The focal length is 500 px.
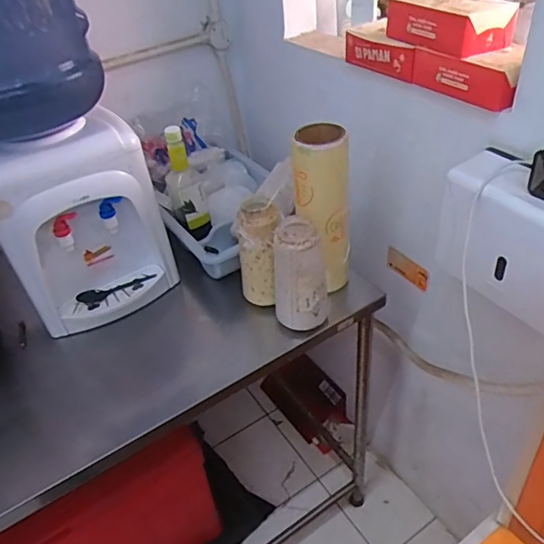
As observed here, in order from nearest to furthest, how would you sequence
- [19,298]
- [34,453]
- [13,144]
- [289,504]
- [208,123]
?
[13,144]
[34,453]
[19,298]
[208,123]
[289,504]

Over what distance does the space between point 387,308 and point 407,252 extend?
15.7 cm

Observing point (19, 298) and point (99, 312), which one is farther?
point (19, 298)

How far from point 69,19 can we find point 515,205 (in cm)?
74.7

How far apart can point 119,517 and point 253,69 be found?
4.023 ft

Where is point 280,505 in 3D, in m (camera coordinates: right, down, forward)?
(0.026, 0.755, 1.615)

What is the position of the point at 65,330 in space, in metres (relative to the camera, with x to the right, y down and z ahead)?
(-0.408, 0.115, 0.995)

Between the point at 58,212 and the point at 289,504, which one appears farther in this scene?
the point at 289,504

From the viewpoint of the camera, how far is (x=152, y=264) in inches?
41.94

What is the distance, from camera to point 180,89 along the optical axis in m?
1.32

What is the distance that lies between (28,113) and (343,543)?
4.693ft

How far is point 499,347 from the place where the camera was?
0.87 m

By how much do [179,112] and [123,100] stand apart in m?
0.21

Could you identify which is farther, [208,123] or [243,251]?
[208,123]

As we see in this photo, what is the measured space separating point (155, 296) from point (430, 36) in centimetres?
71.2

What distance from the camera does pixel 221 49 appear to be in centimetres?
136.6

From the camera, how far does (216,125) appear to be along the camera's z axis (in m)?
1.45

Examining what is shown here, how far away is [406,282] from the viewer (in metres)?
1.16

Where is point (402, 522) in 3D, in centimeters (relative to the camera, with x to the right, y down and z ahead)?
(40.7, 78.3, 155.9)

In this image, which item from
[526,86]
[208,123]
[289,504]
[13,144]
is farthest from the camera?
[289,504]

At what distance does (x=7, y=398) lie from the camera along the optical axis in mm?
1000

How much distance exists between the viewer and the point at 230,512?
1.54 m

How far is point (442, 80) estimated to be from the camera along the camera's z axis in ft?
2.70
